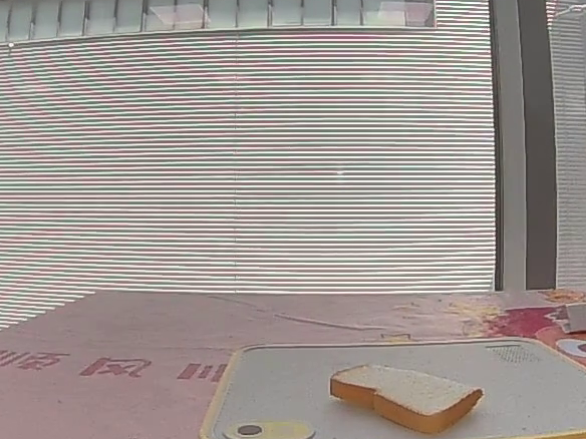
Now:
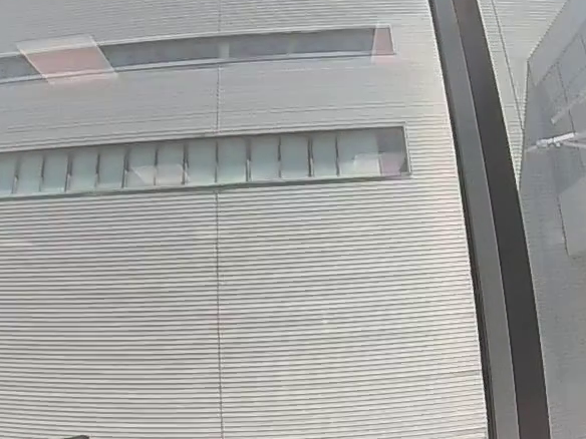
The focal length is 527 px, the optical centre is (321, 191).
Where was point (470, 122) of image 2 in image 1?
out of view
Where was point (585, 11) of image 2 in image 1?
out of view
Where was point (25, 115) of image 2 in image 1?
out of view
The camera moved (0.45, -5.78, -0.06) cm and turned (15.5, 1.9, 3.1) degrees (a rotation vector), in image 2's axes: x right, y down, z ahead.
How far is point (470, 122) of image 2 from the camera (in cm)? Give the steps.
Same point in image 1: out of view, so can't triangulate
Depth by eye ≈ 116.7 cm
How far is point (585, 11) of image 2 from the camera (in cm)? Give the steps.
Same point in image 1: out of view, so can't triangulate
Depth by eye ≈ 131.0 cm
